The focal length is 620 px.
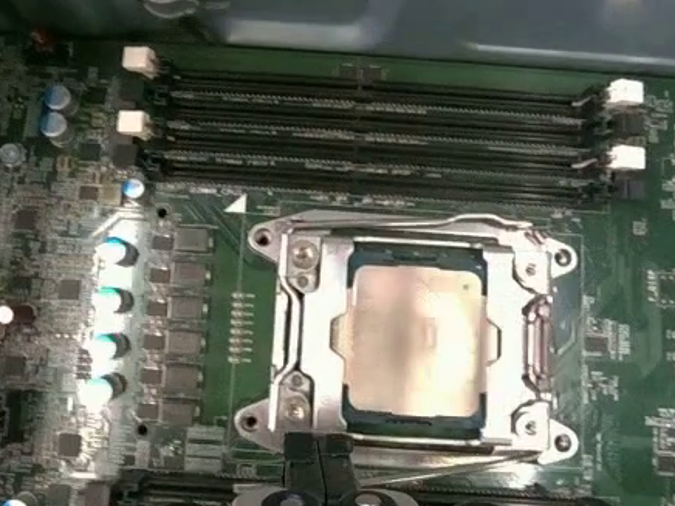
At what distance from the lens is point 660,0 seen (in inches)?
6.65

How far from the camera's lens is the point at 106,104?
0.622ft

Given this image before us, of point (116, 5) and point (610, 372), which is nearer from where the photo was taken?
point (116, 5)

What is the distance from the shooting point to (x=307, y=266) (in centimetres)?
18.5

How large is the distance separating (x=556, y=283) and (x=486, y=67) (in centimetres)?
7.3

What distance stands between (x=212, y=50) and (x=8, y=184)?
0.257 feet

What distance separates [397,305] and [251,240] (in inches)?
1.89

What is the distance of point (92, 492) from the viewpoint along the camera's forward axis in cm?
16.1

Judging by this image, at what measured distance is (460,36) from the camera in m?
0.191

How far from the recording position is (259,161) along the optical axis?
19.3 centimetres

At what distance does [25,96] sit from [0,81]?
0.010 metres

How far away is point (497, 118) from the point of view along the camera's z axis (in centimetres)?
20.2

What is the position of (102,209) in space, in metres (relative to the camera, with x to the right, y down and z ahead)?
(-0.073, -0.014, 0.186)

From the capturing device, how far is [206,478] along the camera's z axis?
0.181 m

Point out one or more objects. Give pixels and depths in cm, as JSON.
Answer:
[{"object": "cpu cover", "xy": [304, 328], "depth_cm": 18.3}]

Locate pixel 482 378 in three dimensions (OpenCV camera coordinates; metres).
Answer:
(0.042, 0.036, 0.186)
